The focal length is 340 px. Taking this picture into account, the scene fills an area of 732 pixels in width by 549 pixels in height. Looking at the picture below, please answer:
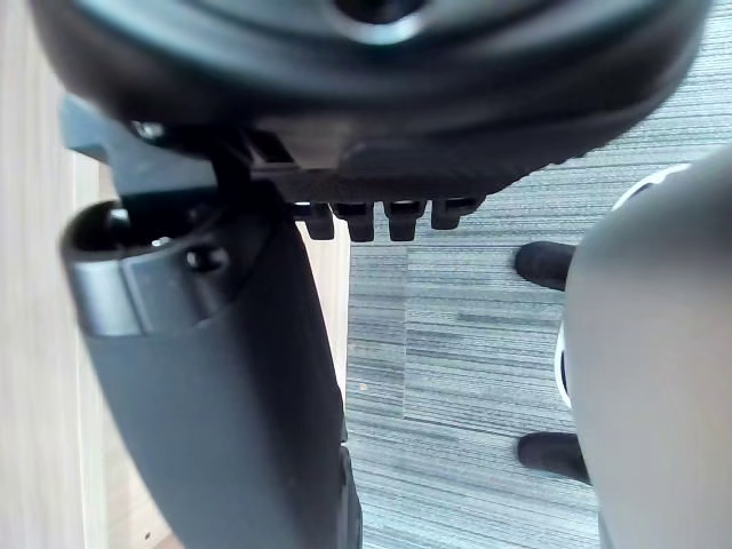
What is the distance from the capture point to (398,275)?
0.628m

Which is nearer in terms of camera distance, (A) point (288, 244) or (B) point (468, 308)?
(A) point (288, 244)

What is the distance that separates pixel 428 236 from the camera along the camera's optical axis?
1.989 ft

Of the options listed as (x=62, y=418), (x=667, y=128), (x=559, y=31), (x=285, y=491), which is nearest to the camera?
(x=559, y=31)

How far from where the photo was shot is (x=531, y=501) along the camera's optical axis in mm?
559

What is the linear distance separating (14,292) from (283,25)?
13.37 inches

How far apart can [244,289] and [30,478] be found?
0.355 meters

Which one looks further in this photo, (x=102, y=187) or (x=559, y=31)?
(x=102, y=187)

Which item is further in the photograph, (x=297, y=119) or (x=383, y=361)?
(x=383, y=361)

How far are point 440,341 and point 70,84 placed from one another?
596 mm

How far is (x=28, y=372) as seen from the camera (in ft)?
0.819

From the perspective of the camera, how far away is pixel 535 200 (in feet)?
1.785

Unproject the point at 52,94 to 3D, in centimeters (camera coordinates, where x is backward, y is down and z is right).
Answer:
(-23.2, -12.8, -22.3)

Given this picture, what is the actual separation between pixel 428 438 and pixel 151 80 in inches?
26.17

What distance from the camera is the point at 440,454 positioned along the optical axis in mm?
608

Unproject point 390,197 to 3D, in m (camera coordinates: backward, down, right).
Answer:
(-0.079, -0.019, 0.004)

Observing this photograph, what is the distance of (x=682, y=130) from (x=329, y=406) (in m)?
0.648

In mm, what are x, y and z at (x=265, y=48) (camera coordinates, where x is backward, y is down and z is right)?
(-39, -26, -12)

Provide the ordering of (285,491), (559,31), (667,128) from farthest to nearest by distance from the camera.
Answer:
1. (667,128)
2. (285,491)
3. (559,31)

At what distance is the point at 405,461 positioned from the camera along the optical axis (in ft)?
2.073

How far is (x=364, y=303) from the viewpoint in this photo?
2.141ft

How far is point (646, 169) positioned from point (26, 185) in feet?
2.289

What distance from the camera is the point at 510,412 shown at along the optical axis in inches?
22.29
